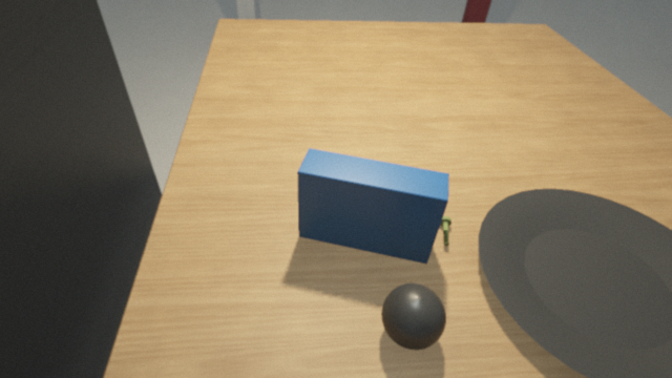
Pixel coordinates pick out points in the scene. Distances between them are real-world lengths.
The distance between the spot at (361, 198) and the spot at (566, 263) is 10 inches.
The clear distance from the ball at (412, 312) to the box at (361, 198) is 2 inches.
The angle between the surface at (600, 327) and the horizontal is 0 degrees.
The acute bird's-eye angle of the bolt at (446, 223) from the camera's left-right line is 80 degrees.
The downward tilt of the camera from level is 42 degrees.
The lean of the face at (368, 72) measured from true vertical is 90 degrees.
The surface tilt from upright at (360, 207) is 0 degrees.
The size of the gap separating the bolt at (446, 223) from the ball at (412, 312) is 4 inches.
